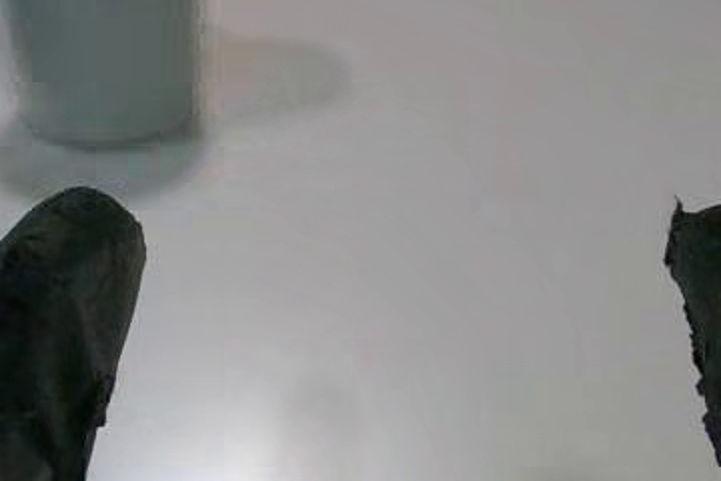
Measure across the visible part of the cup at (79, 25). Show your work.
Actual span ≈ 7.1 cm
Edges: (6, 29), (200, 20)
Span in the image = √((200 - 6)² + (29 - 20)²) = 194 px
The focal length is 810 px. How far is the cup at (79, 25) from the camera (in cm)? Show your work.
Distance = focal length × actual span / span in the image = 810 × 7.1 / 194 = 29.6 cm
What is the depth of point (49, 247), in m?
0.081
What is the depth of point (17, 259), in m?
0.076
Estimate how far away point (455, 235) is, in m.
0.284
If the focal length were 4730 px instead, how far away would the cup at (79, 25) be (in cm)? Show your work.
Distance = focal length × actual span / span in the image = 4730 × 7.1 / 194 = 173.1 cm
